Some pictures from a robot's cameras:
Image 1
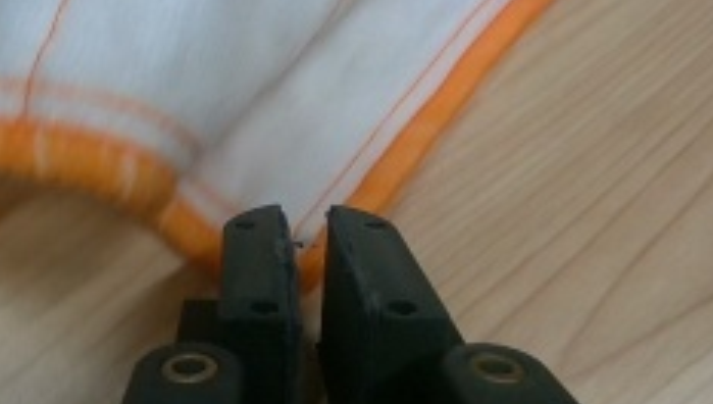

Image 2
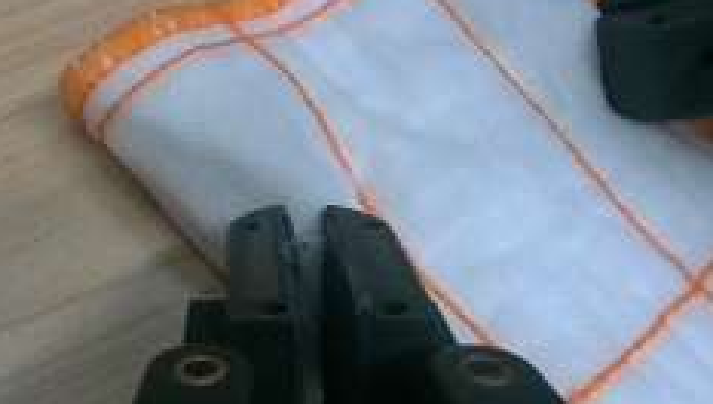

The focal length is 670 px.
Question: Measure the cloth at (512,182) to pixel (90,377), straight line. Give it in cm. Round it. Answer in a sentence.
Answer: The distance is about 8 cm.

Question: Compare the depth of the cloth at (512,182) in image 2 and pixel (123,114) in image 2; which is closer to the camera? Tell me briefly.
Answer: Closer: pixel (123,114) in image 2

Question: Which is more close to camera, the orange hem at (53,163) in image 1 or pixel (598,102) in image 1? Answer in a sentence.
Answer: I'd say the orange hem at (53,163) in image 1.

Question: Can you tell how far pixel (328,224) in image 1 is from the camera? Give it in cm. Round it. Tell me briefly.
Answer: 10 cm.

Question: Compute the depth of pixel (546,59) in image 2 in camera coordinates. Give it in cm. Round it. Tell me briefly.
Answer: 15 cm, roughly.

